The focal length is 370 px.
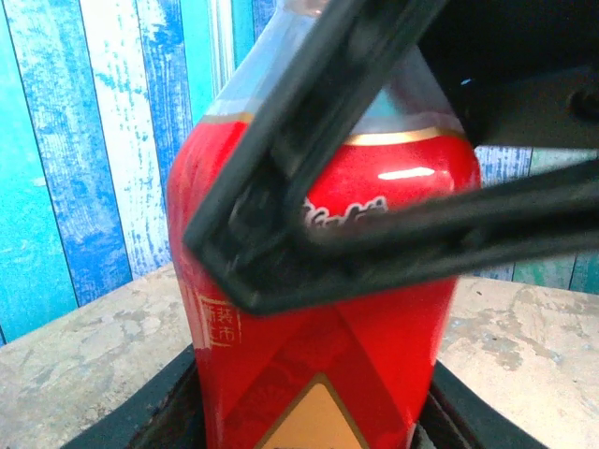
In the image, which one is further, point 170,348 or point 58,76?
point 58,76

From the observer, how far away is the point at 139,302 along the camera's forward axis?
522mm

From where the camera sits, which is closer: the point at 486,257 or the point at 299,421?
the point at 486,257

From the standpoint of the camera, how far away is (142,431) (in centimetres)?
5.5

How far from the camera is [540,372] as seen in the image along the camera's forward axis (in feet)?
1.198

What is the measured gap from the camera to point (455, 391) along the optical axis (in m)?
0.065

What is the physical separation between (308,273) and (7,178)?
53.2 centimetres

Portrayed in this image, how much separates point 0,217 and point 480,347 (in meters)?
0.581

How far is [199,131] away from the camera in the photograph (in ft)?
0.198

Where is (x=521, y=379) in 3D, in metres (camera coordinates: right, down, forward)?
(0.218, 0.153, 0.357)

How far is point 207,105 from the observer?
2.402 feet

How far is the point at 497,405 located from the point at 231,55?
2.315 ft

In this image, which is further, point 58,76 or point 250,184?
point 58,76

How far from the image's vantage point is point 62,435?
307 mm

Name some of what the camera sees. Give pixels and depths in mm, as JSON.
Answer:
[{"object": "red bottle", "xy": [281, 374], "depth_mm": 60}]

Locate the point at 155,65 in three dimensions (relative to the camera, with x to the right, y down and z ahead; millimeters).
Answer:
(-246, -269, 613)

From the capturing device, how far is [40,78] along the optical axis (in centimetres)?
45.8

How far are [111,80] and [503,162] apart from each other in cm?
61.4
